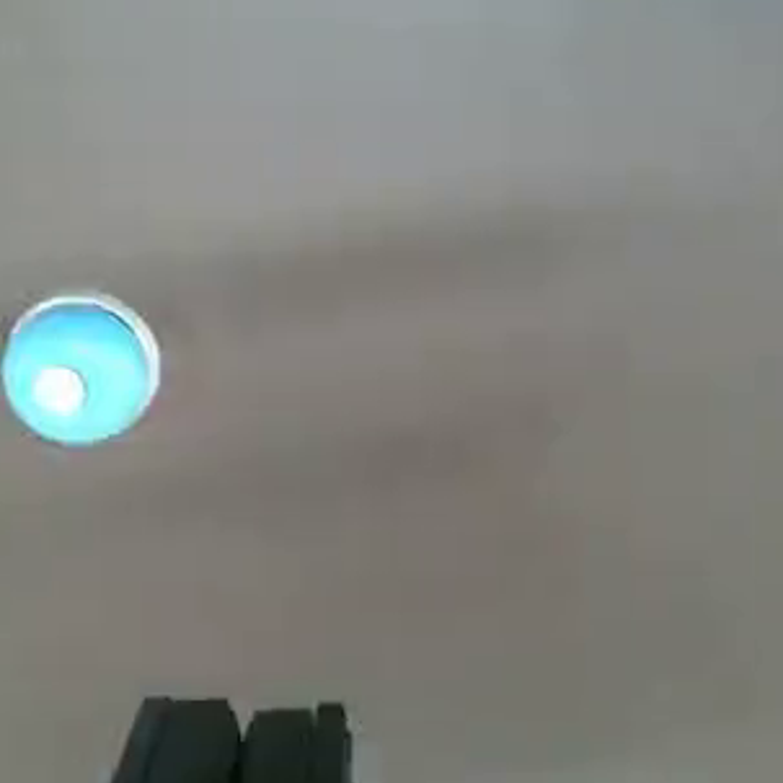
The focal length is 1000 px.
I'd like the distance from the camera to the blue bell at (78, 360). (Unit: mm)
Approximately 395 mm
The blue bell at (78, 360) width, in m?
Approximately 0.063 m
